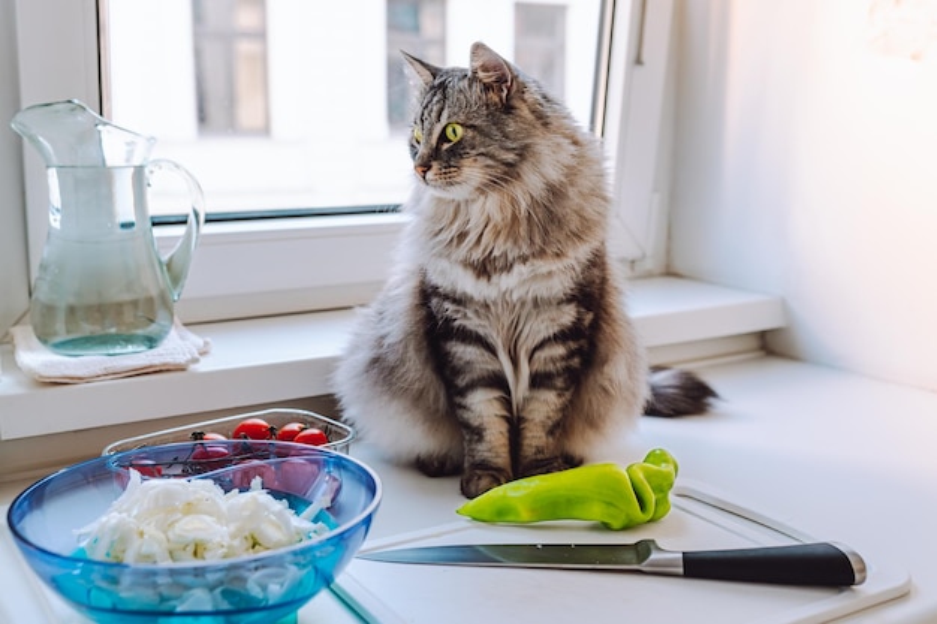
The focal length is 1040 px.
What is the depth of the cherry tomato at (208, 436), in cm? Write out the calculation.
Endpoints: (189, 437), (227, 437)
Physical size ≈ 4.2 cm
Size in pixels = 227 - 189 = 38 px
Depth = focal length × physical size / size in pixels = 1040 × 4.2 / 38 = 114.9 cm
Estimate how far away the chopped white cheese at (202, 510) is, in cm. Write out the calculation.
Endpoints: (77, 532), (327, 532)
Physical size ≈ 19.6 cm
Size in pixels = 327 - 77 = 250 px
Depth = focal length × physical size / size in pixels = 1040 × 19.6 / 250 = 81.5 cm
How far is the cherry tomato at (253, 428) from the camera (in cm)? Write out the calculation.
Endpoints: (234, 428), (275, 430)
Physical size ≈ 4.8 cm
Size in pixels = √((275 - 234)² + (430 - 428)²) = 41 px
Depth = focal length × physical size / size in pixels = 1040 × 4.8 / 41 = 121.8 cm
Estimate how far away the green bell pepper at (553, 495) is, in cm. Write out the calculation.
Endpoints: (456, 513), (677, 462)
Physical size ≈ 24.0 cm
Size in pixels = √((677 - 456)² + (513 - 462)²) = 227 px
Depth = focal length × physical size / size in pixels = 1040 × 24.0 / 227 = 110.0 cm
